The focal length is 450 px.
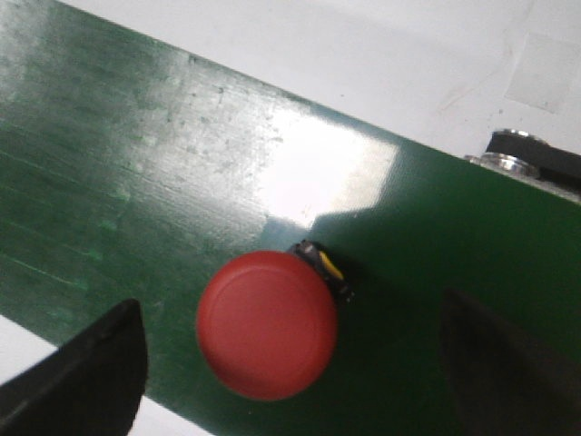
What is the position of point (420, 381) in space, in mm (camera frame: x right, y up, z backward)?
(53, -70, -180)

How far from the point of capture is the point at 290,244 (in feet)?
0.631

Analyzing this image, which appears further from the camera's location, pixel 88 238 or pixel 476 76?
pixel 476 76

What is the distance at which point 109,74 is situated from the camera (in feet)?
0.693

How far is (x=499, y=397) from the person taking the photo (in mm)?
88

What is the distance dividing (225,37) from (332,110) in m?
0.123

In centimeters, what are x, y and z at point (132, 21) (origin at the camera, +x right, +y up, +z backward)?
(-10.0, 11.9, -28.9)

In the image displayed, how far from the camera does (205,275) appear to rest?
7.75 inches

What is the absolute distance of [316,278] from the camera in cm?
11.8

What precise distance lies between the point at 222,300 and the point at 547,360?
0.239 ft

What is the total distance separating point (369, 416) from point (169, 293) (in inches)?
3.89

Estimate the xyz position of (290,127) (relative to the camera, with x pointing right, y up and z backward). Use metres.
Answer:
(0.001, 0.035, -0.196)

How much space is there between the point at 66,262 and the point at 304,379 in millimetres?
144

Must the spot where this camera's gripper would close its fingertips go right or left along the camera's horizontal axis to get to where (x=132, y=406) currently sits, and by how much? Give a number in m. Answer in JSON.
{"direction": "left", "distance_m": 0.039}

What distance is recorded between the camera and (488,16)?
0.841 ft

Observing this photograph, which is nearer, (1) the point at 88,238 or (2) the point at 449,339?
(2) the point at 449,339

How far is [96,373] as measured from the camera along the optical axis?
8.9cm

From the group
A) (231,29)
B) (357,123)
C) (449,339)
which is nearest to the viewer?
(449,339)

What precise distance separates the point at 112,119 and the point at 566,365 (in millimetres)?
197

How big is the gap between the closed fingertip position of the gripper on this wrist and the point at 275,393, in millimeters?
16

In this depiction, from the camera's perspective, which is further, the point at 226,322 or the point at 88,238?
the point at 88,238

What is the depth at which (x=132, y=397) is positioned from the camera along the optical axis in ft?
0.345

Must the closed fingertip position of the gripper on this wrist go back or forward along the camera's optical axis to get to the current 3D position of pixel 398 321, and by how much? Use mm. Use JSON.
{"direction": "forward", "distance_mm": 66}

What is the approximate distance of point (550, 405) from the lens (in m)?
0.071

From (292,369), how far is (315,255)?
55mm

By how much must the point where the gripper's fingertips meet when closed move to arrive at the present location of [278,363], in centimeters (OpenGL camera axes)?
(-0.5, -0.7, 0.5)

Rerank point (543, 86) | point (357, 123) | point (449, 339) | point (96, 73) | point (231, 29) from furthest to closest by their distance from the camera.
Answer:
point (231, 29), point (543, 86), point (96, 73), point (357, 123), point (449, 339)
